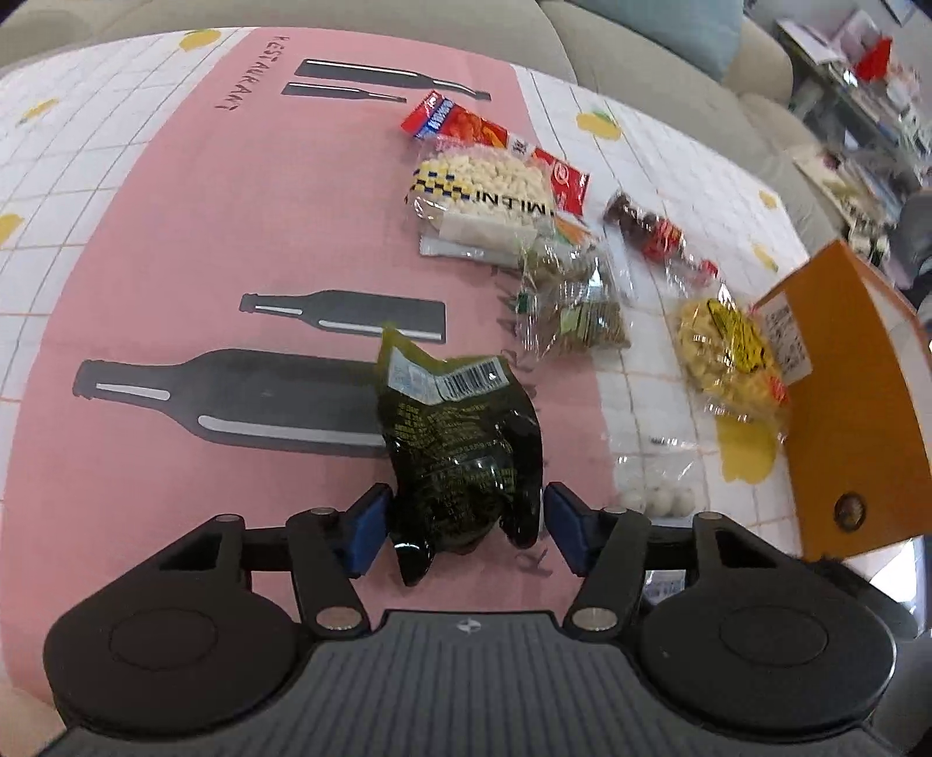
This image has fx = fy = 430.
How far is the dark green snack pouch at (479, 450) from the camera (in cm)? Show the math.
True size ~ 5.2 cm
Opposite edges: (390, 458), (541, 445)
Size in pixels = sqrt((541 - 390)**2 + (458 - 445)**2) = 152 px
Distance = focal length * true size / size in pixels = 430 * 5.2 / 152 = 14.7 cm
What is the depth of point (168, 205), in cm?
19.0
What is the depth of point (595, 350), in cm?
23.7
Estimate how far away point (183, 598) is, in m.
0.056
